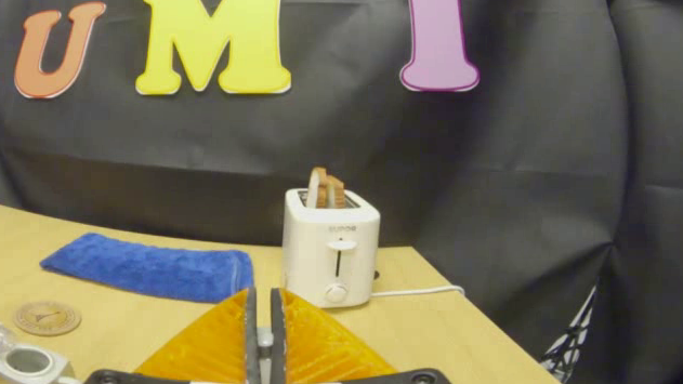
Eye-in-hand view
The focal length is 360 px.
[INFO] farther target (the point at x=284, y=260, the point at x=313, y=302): The point at x=284, y=260
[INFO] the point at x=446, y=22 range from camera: 21.9 inches
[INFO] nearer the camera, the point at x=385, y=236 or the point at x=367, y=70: The point at x=367, y=70
